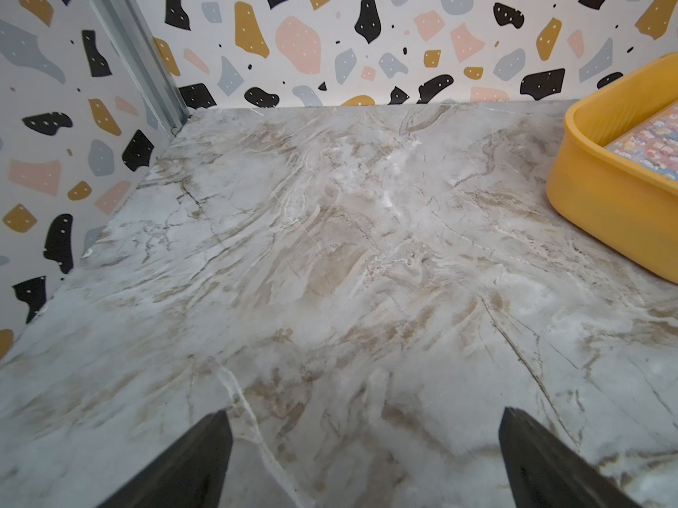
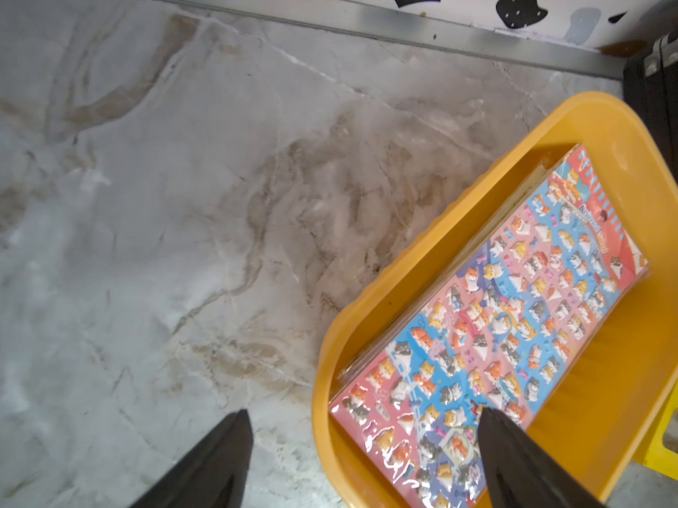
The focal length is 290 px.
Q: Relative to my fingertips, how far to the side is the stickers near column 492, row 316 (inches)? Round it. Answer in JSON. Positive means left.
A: {"left_in": -3}
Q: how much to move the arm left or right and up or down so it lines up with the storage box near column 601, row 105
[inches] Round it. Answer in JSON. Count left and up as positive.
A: {"left_in": -5, "up_in": 4}
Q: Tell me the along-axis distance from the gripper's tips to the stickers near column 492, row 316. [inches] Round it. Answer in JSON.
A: {"result_in": 3}
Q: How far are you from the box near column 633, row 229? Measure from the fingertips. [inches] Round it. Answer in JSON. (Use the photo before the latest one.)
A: {"result_in": 9}
